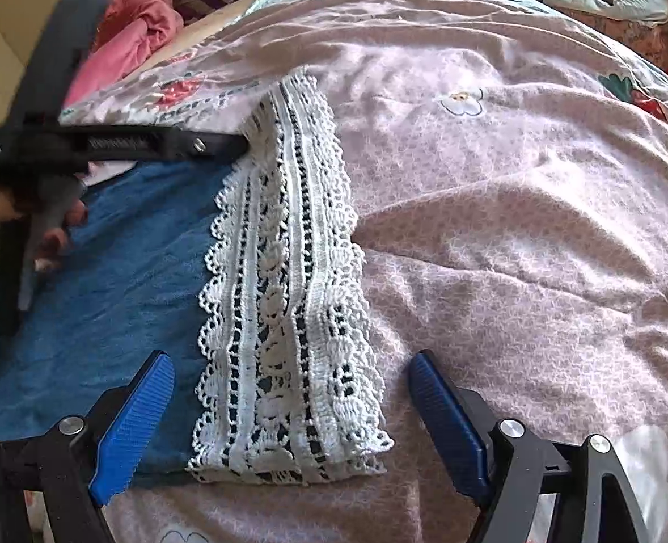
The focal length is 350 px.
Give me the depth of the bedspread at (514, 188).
0.129 m
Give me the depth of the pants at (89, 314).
0.159 m
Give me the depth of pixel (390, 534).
0.084 m
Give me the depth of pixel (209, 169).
0.190 m
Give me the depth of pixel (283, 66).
0.301 m
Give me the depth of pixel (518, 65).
0.195 m
